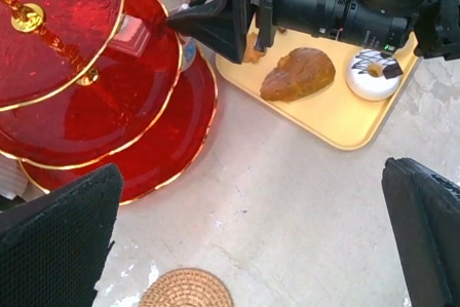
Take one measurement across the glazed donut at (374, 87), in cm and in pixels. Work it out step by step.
Real span ≈ 6.3 cm
Opposite edges: (349, 65), (397, 87)
Apparent span = √((397 - 349)² + (87 - 65)²) = 53 px
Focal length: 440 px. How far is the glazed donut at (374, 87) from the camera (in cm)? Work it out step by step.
Depth = focal length · real span / apparent span = 440 · 6.3 / 53 = 52.3 cm
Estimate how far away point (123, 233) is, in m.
0.482
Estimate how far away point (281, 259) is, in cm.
48.0
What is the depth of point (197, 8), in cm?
37.1
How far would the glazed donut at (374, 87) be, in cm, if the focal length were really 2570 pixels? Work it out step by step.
Depth = focal length · real span / apparent span = 2570 · 6.3 / 53 = 305.5 cm
